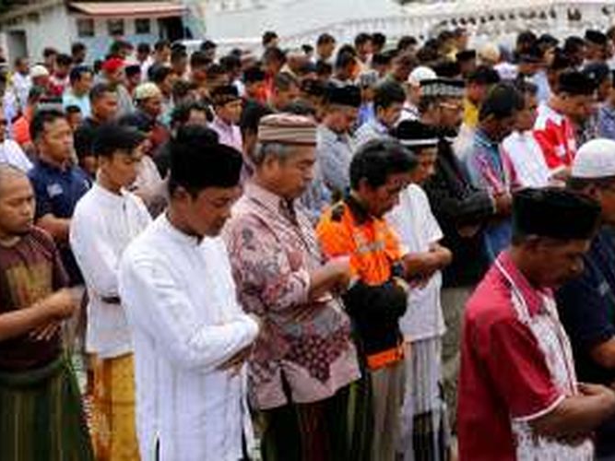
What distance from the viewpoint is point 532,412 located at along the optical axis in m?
3.08

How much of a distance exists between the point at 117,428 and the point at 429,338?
157 centimetres

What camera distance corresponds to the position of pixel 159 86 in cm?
1178

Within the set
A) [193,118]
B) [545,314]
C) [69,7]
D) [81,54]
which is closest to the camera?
[545,314]

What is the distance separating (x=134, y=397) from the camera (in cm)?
521

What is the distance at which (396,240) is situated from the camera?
4.88 metres

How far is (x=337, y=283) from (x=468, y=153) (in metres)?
2.08

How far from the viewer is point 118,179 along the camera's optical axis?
5264mm

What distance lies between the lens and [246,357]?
3.56 meters

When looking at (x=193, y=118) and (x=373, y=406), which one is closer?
(x=373, y=406)

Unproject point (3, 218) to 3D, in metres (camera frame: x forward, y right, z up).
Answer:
(4.48, -1.26, 0.05)

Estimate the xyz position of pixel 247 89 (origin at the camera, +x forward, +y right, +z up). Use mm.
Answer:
(10825, -598, 1403)

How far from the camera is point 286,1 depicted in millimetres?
27560

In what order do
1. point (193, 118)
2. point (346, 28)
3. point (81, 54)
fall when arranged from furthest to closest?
point (346, 28) → point (81, 54) → point (193, 118)

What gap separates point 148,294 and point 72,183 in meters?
2.85

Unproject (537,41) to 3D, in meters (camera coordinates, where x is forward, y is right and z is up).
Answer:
(13.75, 2.90, 2.40)

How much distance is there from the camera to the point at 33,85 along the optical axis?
13.4 m

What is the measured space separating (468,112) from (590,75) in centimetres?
105

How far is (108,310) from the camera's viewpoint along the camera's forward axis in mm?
5178

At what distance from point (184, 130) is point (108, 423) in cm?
151

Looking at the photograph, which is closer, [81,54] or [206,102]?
[206,102]

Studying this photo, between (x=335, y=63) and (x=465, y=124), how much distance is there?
19.2 feet
